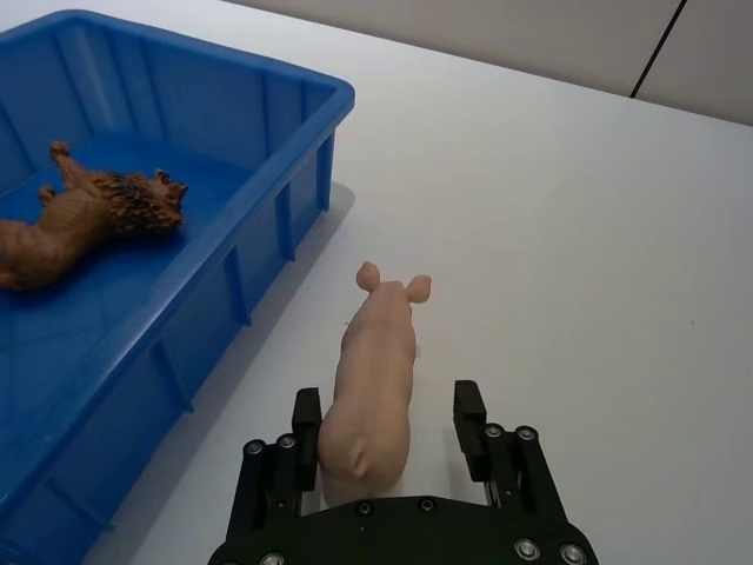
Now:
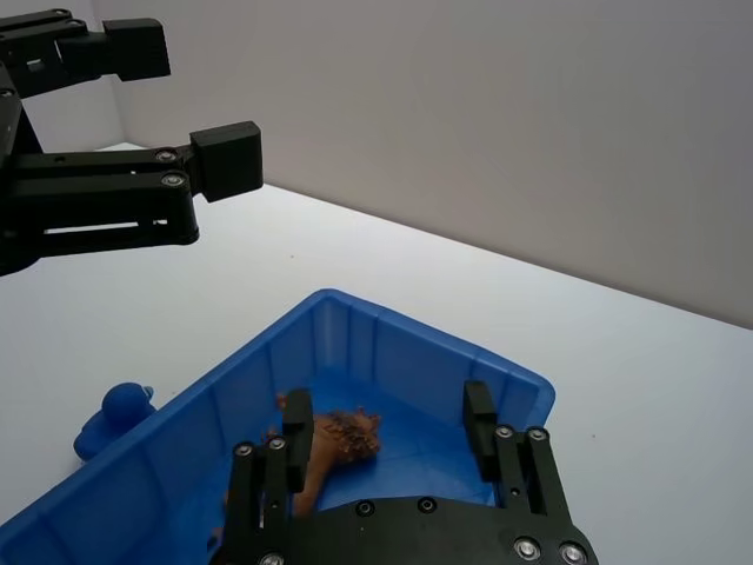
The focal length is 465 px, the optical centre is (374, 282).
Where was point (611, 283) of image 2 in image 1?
[450, 49]
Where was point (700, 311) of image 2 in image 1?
[535, 71]
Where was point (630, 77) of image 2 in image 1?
out of view
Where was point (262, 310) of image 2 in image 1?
hidden
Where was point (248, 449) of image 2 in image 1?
on the gripper
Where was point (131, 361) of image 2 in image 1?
out of view
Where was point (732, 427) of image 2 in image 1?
[551, 158]
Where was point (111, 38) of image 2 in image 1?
moved
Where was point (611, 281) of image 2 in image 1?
[450, 47]
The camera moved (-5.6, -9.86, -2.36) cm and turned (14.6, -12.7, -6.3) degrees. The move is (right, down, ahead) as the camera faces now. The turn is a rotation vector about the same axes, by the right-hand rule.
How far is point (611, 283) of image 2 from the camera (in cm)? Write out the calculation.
Same point in image 1: (450, 49)
Lens distortion: small
With the camera's turn undone = (450, 49) rotated by (-14.6, 12.7, 6.3) degrees = (569, 188)
Shift in y = 188 − 283 = -95 px
Pixels from centre = 188 − 282 = -94 px
Depth = (focal length × move down − pixels from centre × move ahead) / shift = (465 × (-9.86) − (-94) × (-2.36)) / (-95) = (-4584.9 − 221.84) / (-95) = -4806.74 / (-95) = 50.6 cm
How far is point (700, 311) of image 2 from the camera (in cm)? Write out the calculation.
Same point in image 1: (535, 71)
Lens distortion: small
With the camera's turn undone = (535, 71) rotated by (-14.6, 12.7, 6.3) degrees = (661, 211)
Shift in y = 211 − 311 = -100 px
Pixels from centre = 211 − 282 = -71 px
Depth = (focal length × move down − pixels from centre × move ahead) / shift = (465 × (-9.86) − (-71) × (-2.36)) / (-100) = (-4584.9 − 167.56) / (-100) = -4752.46 / (-100) = 47.5 cm
